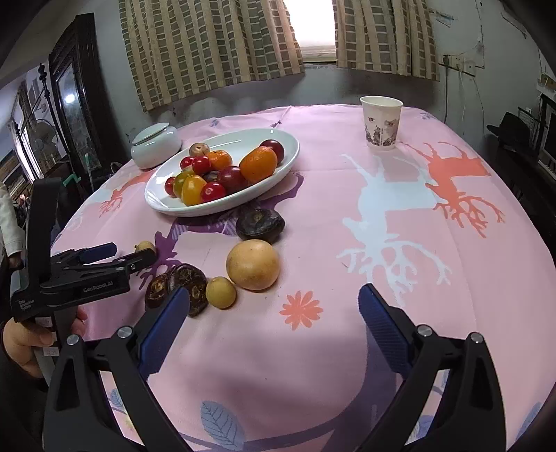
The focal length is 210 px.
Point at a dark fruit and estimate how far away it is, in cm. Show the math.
Position in the image: (260, 225)
Endpoints: (236, 221), (283, 228)
Span in pixels = √((283 - 236)² + (228 - 221)²) = 48 px
True span ≈ 4.9 cm
Distance = focal length × true span / span in pixels = 210 × 4.9 / 48 = 21.4 cm
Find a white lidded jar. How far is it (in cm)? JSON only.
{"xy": [156, 141], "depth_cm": 41.6}
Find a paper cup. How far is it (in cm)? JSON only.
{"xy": [381, 122], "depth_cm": 27.3}
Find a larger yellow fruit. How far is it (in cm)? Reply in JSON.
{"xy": [253, 264], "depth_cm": 16.6}
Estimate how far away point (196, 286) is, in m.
0.164
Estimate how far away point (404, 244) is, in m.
0.176
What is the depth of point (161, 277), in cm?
17.9
